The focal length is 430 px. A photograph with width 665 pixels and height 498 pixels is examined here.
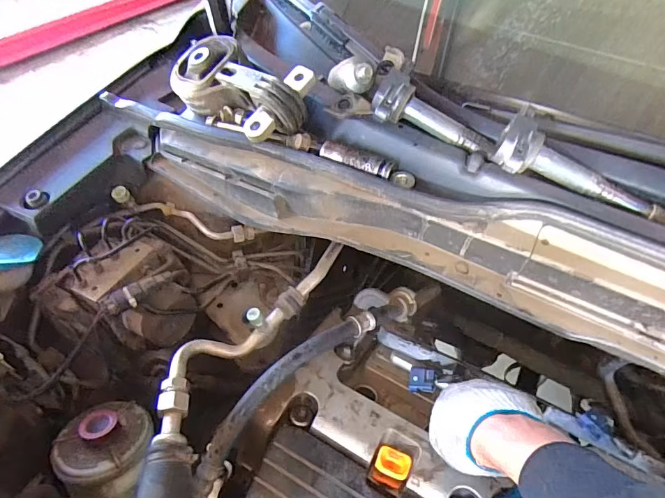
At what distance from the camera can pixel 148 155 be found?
0.545 metres

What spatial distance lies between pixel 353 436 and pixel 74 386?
35.9 cm

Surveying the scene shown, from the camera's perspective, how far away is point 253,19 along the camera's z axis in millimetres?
658

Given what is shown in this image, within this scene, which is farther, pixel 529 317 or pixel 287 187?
pixel 287 187

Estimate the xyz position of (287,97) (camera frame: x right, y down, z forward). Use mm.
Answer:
(-46, -156, 444)

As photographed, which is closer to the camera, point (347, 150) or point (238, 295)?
point (347, 150)

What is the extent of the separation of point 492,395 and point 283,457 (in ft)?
0.719

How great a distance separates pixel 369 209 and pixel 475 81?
0.195 m

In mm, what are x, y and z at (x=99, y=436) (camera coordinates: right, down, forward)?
(-222, 179, 404)

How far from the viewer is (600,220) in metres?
0.365

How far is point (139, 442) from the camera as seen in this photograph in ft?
1.354

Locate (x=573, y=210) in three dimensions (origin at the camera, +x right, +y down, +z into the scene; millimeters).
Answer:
(210, -33, 373)

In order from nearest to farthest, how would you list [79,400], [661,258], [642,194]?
[661,258]
[642,194]
[79,400]

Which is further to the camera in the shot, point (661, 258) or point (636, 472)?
point (636, 472)

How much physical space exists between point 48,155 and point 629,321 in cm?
66.6

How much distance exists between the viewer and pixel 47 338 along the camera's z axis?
0.538 meters

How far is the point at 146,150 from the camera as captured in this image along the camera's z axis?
21.65 inches

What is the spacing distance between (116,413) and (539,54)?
1.920 ft

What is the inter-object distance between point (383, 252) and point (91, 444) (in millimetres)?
341

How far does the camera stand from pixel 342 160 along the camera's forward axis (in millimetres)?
441

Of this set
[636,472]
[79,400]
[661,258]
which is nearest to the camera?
[661,258]

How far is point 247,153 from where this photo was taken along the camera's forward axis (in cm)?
48.8

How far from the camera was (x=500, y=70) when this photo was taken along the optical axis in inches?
18.87
